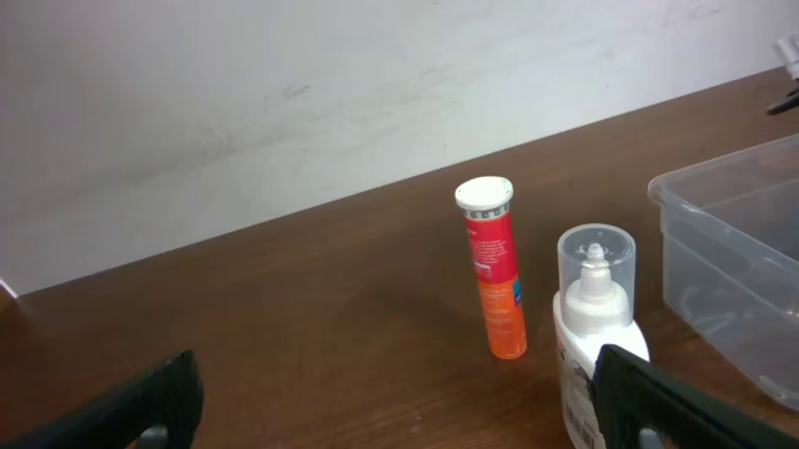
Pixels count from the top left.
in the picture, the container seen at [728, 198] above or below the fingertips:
above
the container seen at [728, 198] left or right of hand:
right
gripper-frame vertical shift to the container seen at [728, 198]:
down 3.5 cm
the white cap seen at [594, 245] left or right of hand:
right
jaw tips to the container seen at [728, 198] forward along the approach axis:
19.2 cm
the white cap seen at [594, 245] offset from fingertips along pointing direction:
7.9 cm
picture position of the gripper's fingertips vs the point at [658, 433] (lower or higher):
higher
